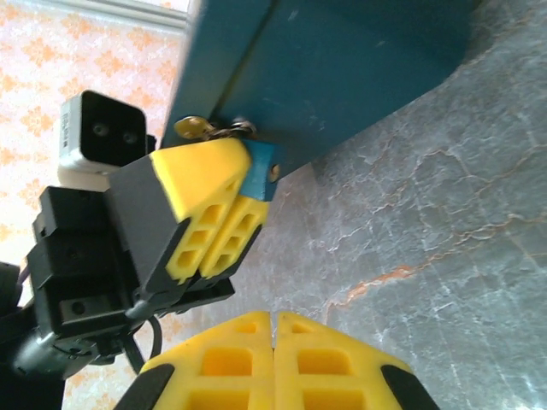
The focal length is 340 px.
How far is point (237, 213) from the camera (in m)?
0.152
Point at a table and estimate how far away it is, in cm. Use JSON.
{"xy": [444, 256], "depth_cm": 13.1}
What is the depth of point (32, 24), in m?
0.658
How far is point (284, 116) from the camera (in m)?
0.143
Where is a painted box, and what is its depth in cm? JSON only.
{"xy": [359, 68], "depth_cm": 11.7}
